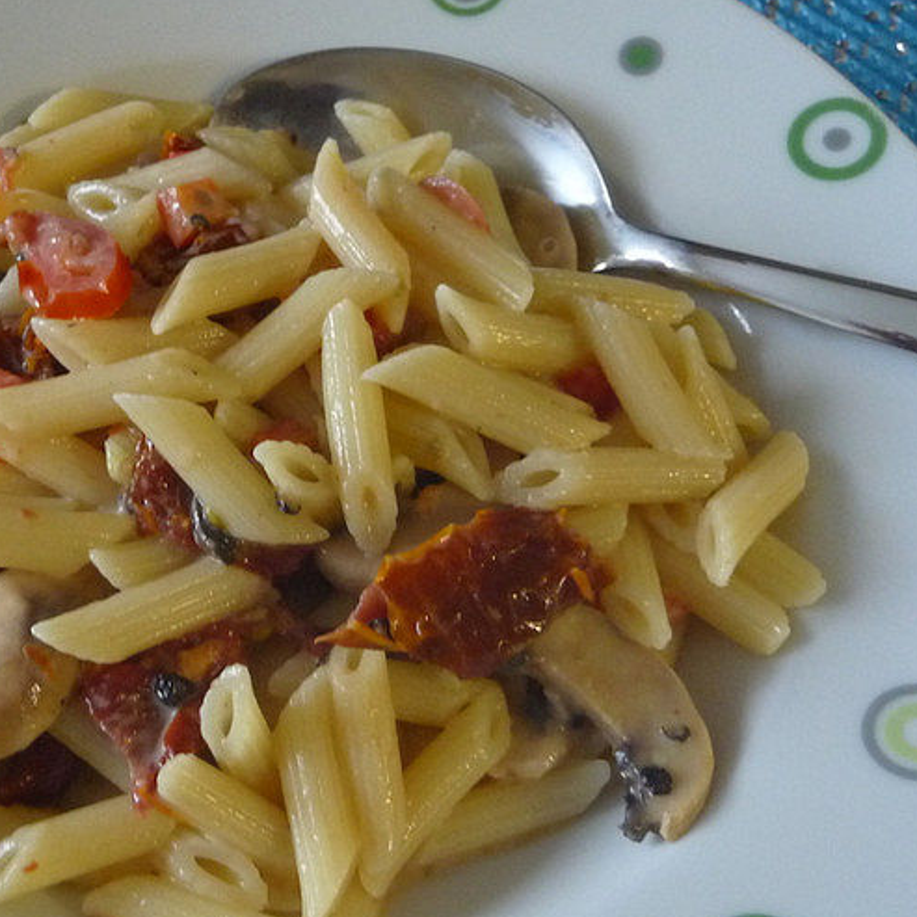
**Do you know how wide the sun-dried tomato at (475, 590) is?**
1.0 inches.

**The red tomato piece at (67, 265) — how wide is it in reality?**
0.8 inches.

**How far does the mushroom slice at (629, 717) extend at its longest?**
1.7 inches.

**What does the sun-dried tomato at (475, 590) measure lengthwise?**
2.0 inches.

